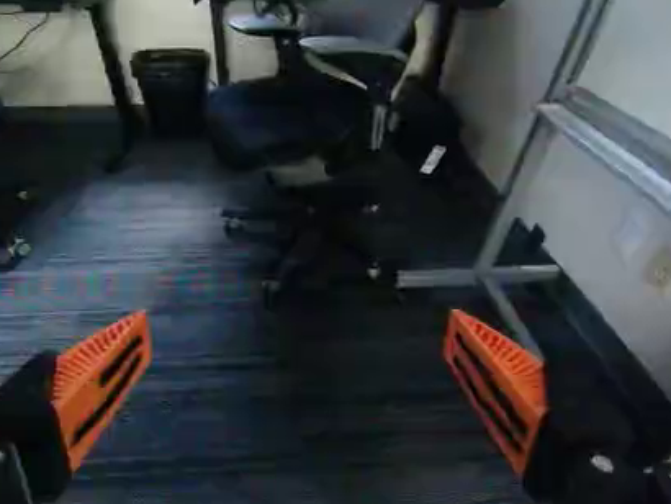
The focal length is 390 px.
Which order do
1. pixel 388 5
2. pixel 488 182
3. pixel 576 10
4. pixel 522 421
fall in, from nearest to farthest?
pixel 522 421 → pixel 388 5 → pixel 576 10 → pixel 488 182

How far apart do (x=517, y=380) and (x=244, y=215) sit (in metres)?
1.454

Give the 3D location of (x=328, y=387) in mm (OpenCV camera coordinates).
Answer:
(-25, 364, 1075)

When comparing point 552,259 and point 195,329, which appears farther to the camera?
point 552,259

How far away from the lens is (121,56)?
1.917 metres

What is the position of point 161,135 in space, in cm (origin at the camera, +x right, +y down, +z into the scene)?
(-96.3, -64.7, 202.3)

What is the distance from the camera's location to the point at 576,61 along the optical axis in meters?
0.858

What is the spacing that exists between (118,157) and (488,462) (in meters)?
1.900

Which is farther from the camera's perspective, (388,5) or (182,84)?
(182,84)

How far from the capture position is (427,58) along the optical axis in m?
2.151

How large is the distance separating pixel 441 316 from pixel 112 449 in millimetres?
984

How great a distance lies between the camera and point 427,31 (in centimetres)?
208.0

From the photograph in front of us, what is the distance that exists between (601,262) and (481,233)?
45.3 centimetres

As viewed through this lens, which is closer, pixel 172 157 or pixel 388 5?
pixel 388 5

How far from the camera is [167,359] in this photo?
42.43 inches

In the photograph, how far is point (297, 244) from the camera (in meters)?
1.398

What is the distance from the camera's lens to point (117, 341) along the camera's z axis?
0.484ft

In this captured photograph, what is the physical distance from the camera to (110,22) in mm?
1796

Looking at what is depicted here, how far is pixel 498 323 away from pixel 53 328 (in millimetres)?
1372

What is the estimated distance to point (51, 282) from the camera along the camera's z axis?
48.17 inches

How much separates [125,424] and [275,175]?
774mm

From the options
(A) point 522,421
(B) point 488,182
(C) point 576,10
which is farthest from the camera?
(B) point 488,182

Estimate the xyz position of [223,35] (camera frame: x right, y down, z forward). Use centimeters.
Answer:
(-56.4, -109.1, 185.0)
